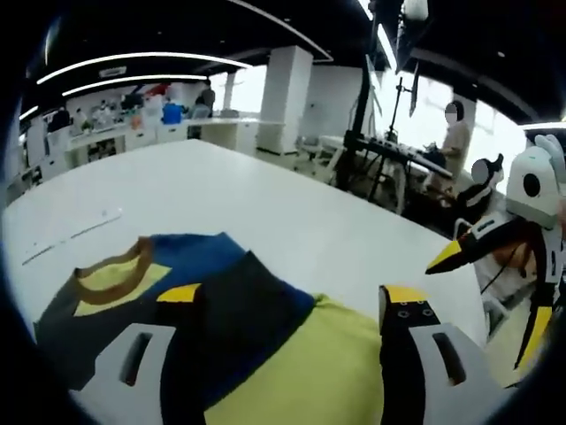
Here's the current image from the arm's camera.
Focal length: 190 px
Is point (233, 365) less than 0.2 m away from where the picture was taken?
Yes
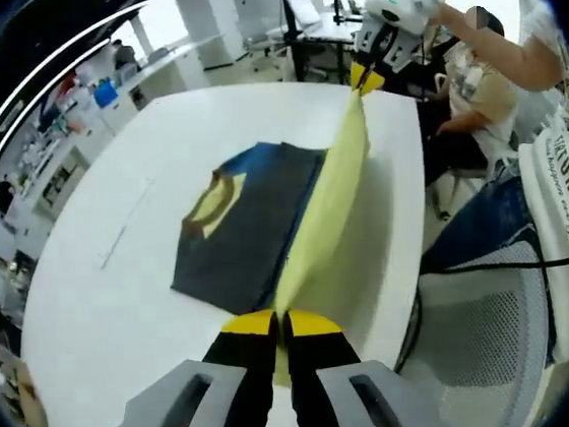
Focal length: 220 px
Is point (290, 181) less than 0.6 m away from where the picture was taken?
Yes
